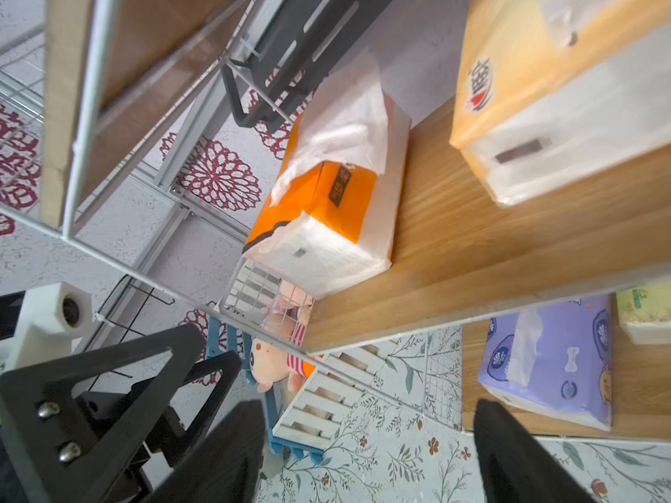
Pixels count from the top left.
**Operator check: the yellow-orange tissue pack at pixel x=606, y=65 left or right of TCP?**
Right

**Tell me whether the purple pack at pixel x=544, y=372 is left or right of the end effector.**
Right

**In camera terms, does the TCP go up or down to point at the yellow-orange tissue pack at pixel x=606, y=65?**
Up

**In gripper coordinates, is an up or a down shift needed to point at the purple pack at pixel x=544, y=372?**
Down

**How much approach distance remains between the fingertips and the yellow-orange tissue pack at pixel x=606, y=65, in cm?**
About 5cm

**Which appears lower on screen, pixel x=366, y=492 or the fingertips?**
Pixel x=366, y=492

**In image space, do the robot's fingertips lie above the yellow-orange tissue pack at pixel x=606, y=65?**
No

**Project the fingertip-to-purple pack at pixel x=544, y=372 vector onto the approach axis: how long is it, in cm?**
About 14cm

